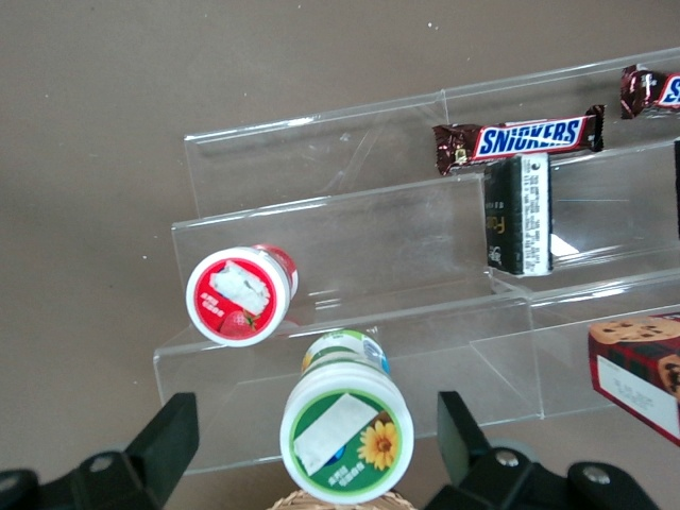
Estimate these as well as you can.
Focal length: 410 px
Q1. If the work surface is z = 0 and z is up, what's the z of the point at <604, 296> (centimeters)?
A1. 14.7 cm

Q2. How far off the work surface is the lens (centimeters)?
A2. 39.2 cm

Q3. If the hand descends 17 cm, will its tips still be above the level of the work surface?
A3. yes

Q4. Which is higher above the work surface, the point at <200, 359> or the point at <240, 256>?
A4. the point at <240, 256>

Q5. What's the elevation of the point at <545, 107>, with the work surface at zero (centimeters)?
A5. 0.0 cm

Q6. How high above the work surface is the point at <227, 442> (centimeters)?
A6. 14.7 cm

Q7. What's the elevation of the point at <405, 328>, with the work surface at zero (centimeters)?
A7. 14.5 cm

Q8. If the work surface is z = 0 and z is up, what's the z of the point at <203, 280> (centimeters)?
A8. 17.2 cm

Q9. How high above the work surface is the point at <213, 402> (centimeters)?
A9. 14.1 cm

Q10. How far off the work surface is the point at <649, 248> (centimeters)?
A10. 3.5 cm

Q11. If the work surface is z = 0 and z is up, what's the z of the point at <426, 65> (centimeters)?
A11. 0.0 cm

